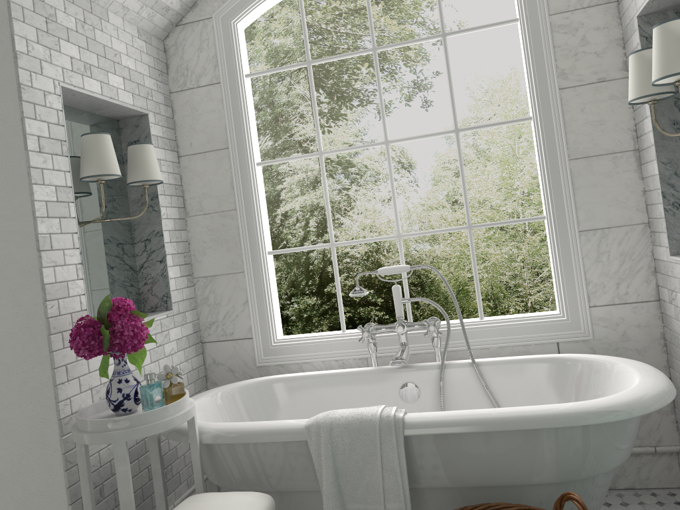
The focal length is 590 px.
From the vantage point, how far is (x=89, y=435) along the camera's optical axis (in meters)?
2.05

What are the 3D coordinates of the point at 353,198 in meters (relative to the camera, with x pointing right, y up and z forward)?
(0.20, 0.46, 8.48)

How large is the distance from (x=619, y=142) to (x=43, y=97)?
268 centimetres

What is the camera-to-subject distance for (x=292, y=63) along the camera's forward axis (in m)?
8.66

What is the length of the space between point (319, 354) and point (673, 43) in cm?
224

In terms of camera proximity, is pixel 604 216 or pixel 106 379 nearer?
pixel 106 379

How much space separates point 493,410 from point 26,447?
1831mm

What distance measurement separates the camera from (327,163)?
28.1ft

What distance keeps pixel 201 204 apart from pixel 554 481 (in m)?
2.35

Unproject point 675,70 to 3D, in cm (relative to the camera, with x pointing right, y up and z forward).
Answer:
(118, 56, 207)

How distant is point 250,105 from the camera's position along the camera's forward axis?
11.3 feet

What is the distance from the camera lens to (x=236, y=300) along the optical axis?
343 centimetres

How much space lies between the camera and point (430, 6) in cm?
817

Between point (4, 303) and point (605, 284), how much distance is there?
108 inches

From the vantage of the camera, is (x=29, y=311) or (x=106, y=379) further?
(x=106, y=379)

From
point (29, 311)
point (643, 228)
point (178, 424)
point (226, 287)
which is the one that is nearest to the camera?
point (178, 424)

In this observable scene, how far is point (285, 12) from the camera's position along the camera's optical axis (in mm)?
8678

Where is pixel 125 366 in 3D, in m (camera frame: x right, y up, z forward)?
(-0.83, -0.53, 2.28)

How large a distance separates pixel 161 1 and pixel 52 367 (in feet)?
6.67

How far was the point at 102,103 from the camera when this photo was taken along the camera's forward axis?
2.93m

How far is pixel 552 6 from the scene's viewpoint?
9.84 ft

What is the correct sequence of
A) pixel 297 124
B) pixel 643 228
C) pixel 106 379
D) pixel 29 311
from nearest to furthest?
pixel 29 311
pixel 106 379
pixel 643 228
pixel 297 124

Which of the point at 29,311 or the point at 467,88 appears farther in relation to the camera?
the point at 467,88
